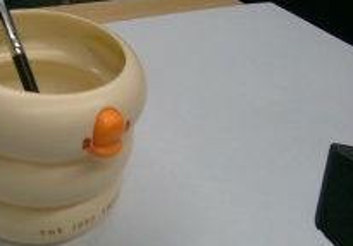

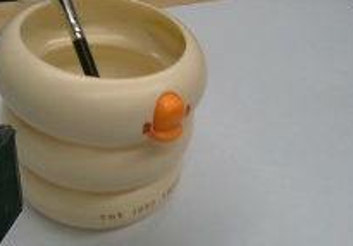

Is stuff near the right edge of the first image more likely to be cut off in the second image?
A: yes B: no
A
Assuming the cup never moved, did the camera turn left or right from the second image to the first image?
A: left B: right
B
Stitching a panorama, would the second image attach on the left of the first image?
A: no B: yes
B
